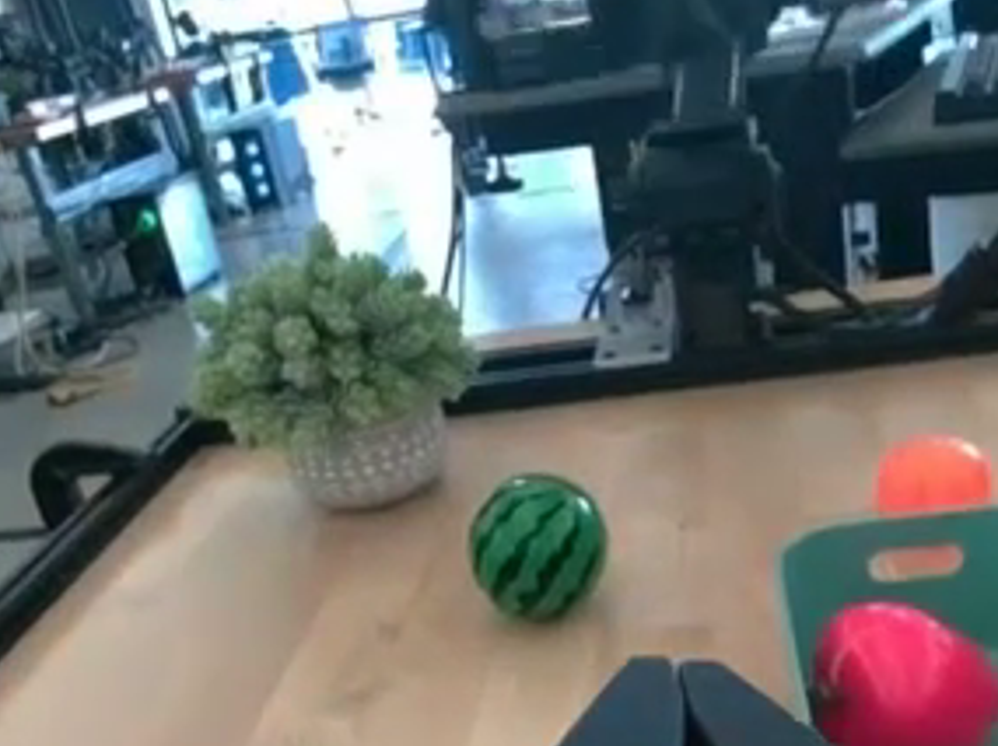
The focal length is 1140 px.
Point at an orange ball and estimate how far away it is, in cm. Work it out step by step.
Position in the image: (933, 478)
Edges: (880, 474), (989, 474)
Size in pixels = 989 − 880 = 109 px
Actual size ≈ 4.7 cm
Distance from the camera = focal length × actual size / size in pixels = 1140 × 4.7 / 109 = 49.2 cm
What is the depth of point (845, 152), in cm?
105.4
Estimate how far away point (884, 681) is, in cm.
35.0
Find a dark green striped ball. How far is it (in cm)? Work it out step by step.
Position in the image: (537, 530)
Edges: (537, 474), (537, 618)
Size in pixels = 618 − 474 = 144 px
Actual size ≈ 6.1 cm
Distance from the camera = focal length × actual size / size in pixels = 1140 × 6.1 / 144 = 48.3 cm
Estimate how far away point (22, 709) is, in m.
0.504
